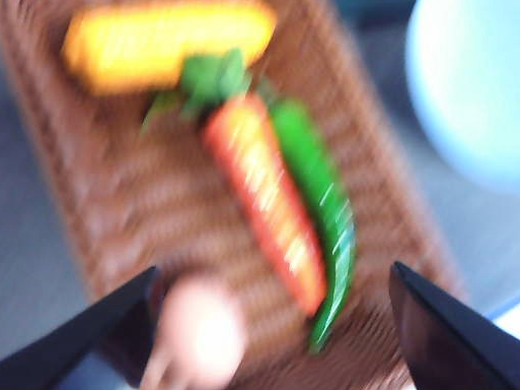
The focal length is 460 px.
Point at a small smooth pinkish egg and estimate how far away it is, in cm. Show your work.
Pixel: (203, 325)
Edges: (181, 278), (227, 384)
Span in the image = √((227 − 181)² + (384 − 278)²) = 116 px
True span ≈ 6.2 cm
Depth = focal length × true span / span in the image = 460 × 6.2 / 116 = 24.6 cm
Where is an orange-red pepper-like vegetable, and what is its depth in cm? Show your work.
Pixel: (239, 134)
Edges: (226, 102), (310, 314)
Span in the image = √((310 − 226)² + (314 − 102)²) = 228 px
True span ≈ 14.5 cm
Depth = focal length × true span / span in the image = 460 × 14.5 / 228 = 29.3 cm
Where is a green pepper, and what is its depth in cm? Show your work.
Pixel: (304, 150)
Edges: (301, 105), (337, 316)
Span in the image = √((337 − 301)² + (316 − 105)²) = 214 px
True span ≈ 14.6 cm
Depth = focal length × true span / span in the image = 460 × 14.6 / 214 = 31.4 cm
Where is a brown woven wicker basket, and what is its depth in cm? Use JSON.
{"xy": [146, 200], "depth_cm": 28.5}
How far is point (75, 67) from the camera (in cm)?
25.8
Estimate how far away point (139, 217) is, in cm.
28.0
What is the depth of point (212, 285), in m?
0.265
